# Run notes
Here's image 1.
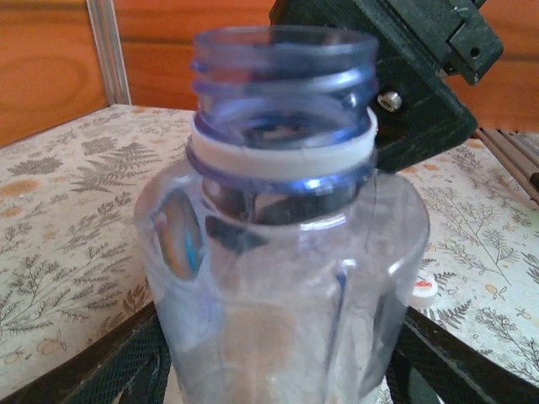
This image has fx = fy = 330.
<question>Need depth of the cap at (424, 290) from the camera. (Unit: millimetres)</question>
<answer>235 mm.</answer>
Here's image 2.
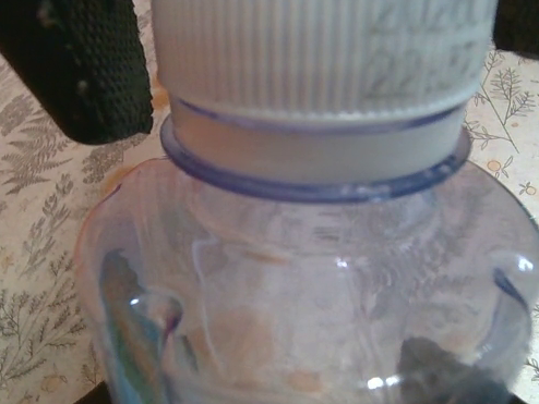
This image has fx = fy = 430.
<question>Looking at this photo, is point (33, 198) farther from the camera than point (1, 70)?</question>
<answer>Nope.</answer>
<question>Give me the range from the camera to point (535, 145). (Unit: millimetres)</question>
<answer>265 mm.</answer>
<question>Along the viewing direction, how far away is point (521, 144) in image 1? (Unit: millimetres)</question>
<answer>528 mm.</answer>
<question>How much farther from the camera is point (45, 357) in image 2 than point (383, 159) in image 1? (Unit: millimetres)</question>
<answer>196 mm.</answer>
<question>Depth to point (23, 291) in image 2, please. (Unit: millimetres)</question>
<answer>336 mm.</answer>
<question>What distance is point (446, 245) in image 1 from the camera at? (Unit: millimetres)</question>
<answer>302 mm.</answer>
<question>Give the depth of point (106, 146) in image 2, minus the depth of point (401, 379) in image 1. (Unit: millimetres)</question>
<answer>336 mm.</answer>
